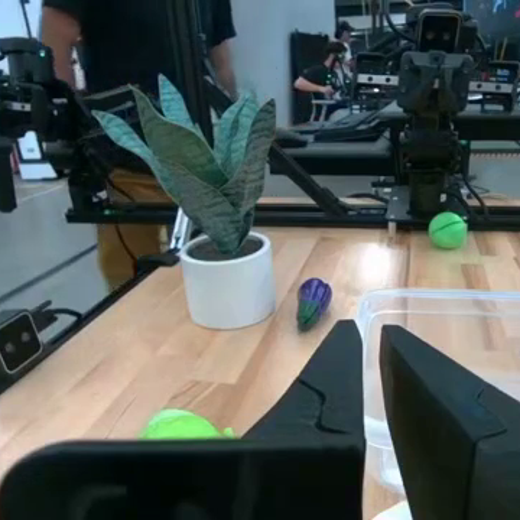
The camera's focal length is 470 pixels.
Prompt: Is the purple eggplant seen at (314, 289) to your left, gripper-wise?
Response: yes

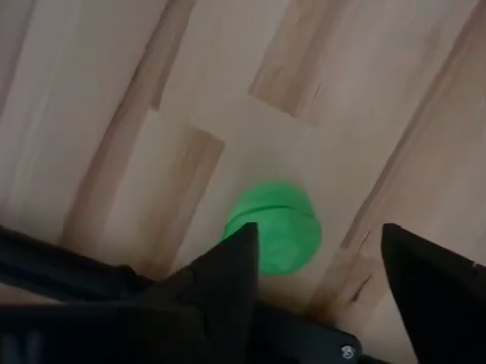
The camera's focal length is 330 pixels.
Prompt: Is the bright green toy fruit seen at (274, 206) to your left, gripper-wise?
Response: yes

